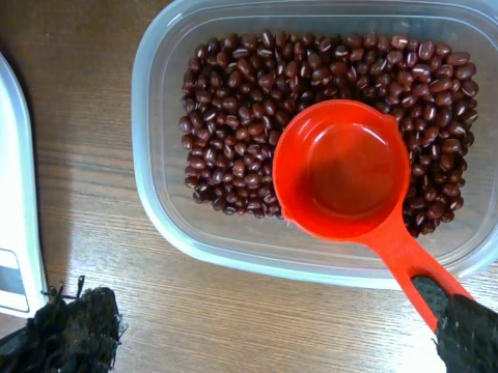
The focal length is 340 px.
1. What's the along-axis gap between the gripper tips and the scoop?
7.2 centimeters.
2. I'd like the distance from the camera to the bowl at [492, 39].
12.1 centimeters.
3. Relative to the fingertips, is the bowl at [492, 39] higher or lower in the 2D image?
Higher.
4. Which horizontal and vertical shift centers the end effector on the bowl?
Right: 7.5 centimeters; up: 6.9 centimeters.
